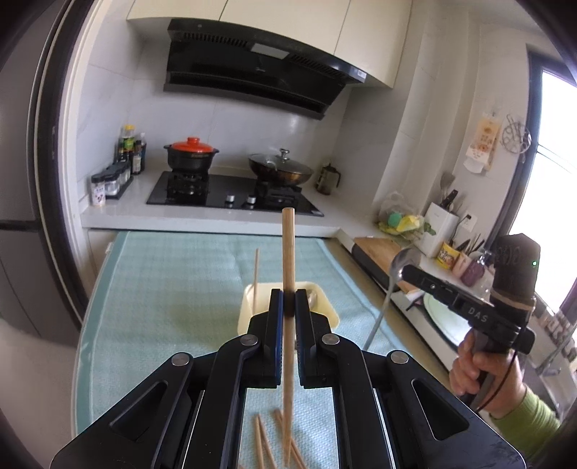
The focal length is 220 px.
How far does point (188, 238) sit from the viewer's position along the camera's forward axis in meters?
0.690

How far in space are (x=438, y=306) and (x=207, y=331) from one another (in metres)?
0.683

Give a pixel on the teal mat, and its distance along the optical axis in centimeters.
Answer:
(173, 288), 49.8 centimeters

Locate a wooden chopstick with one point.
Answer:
[288,252]

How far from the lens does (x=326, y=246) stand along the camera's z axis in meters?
0.903

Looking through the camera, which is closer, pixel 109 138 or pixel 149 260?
pixel 149 260

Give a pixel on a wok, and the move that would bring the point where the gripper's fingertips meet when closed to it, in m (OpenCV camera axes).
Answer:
(281, 169), offset (-0.022, -0.326, 0.780)

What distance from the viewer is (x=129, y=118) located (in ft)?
2.712

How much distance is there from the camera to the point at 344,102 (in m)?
1.207

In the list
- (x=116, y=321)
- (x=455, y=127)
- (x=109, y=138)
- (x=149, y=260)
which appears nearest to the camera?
(x=116, y=321)

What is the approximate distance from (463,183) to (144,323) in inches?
55.11

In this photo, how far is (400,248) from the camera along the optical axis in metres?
0.896

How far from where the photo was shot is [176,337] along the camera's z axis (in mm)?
389

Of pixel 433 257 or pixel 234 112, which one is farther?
pixel 234 112

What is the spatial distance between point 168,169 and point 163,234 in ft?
1.931

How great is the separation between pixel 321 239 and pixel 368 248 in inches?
8.30

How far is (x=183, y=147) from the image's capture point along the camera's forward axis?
78.4cm

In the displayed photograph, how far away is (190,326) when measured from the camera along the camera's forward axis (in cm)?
42.5

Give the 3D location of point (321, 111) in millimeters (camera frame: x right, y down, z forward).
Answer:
(200, -723, 1111)

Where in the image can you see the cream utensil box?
(249,310)

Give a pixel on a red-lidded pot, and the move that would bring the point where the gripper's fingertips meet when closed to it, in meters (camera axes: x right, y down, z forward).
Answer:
(191, 155), offset (-0.382, -0.370, 0.662)

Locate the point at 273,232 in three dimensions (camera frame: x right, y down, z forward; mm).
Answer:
(-48, -25, 836)
